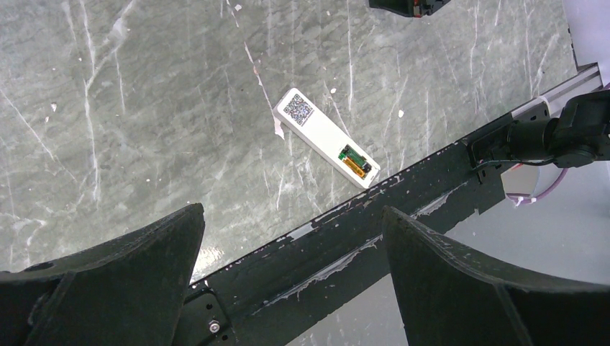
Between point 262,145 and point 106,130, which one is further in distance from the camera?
point 262,145

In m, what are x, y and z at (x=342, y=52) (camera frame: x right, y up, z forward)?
(0.048, 0.154, 0.389)

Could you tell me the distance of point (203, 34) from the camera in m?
0.33

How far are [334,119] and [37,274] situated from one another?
0.34m

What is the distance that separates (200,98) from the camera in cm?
32.6

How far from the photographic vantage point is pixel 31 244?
0.902 feet

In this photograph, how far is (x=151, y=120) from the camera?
30.9 centimetres

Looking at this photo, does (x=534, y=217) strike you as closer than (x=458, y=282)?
No

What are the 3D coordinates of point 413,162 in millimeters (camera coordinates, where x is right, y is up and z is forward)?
(154, 17, 436)

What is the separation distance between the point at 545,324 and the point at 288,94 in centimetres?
31.8

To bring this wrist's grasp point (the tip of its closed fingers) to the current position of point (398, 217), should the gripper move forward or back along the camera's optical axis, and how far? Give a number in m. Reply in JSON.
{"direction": "back", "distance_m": 0.024}

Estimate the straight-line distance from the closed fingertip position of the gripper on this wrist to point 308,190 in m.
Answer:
0.23

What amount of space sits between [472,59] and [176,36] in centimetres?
42.5

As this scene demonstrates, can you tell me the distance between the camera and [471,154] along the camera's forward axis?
1.546 ft

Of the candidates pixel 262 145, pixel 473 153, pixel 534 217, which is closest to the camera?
pixel 262 145

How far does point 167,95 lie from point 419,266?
29.8cm

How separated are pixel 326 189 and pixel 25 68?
1.038 ft

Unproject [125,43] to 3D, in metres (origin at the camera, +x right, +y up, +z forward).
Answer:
(-0.174, 0.127, 0.299)

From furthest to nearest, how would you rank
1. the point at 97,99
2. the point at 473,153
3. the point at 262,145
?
the point at 473,153 → the point at 262,145 → the point at 97,99

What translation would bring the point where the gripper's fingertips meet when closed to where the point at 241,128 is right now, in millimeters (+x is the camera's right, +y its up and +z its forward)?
(-63, 69, 194)

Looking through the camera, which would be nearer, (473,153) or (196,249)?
(196,249)

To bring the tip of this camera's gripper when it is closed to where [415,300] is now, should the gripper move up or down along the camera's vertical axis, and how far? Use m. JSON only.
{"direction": "down", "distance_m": 0.025}

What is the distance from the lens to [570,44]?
57.2 centimetres

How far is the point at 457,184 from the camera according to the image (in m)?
0.47

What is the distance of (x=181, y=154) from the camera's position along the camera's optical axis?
0.32 metres

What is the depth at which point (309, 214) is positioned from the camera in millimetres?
377

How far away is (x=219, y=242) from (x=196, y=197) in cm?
5.4
